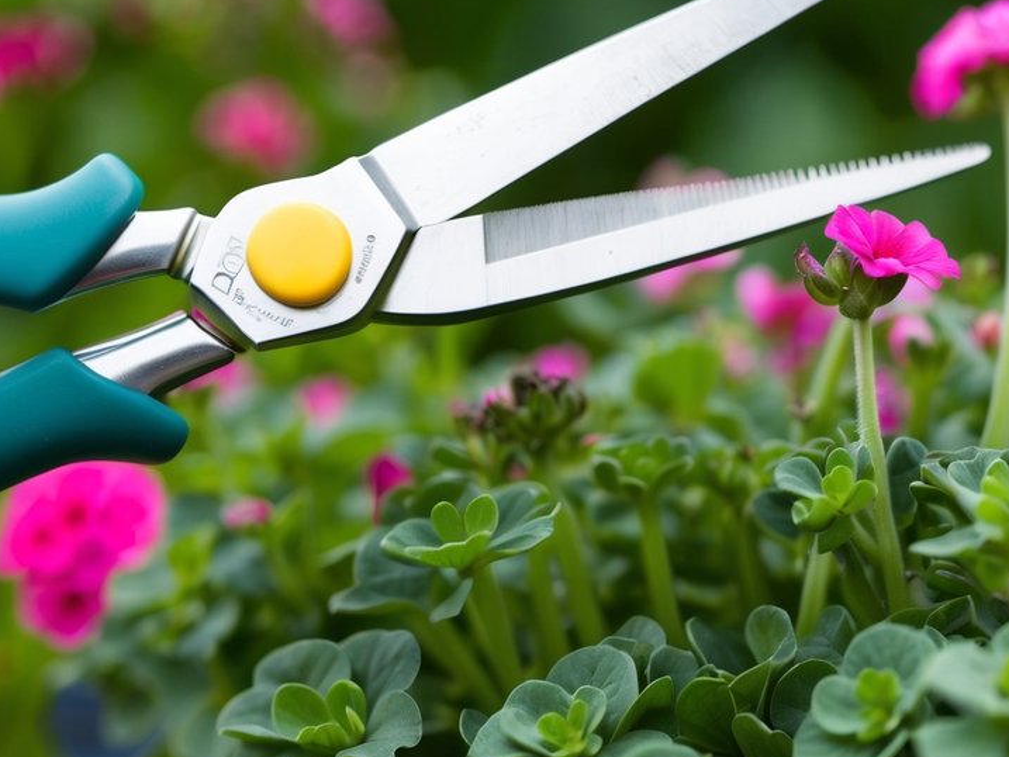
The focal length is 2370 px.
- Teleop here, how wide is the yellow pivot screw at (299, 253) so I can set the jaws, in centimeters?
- I'd estimate 1.8 cm.
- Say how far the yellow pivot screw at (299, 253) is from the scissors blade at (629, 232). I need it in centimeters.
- ~5.6 cm
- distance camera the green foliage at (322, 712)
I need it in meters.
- Maybe 0.388 m.
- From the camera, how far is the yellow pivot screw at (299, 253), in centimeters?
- The yellow pivot screw at (299, 253) sits about 40.0 cm away.
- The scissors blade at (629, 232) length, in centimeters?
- Best guess, 10.4 cm.
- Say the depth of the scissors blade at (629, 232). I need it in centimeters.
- Close to 39.7 cm.
